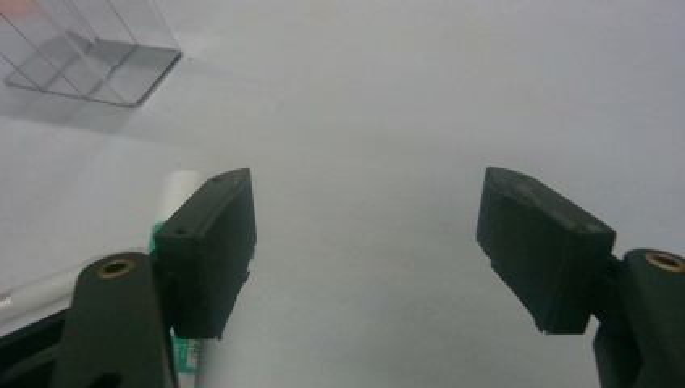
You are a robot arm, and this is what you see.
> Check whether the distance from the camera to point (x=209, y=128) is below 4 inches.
No
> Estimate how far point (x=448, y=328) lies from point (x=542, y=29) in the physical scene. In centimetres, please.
Approximately 19.3 centimetres.
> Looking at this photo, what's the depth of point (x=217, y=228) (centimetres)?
That's 7.5 centimetres.
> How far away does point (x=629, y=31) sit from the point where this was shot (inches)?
It's roughly 8.1 inches from the lens.
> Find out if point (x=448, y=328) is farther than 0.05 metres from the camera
Yes
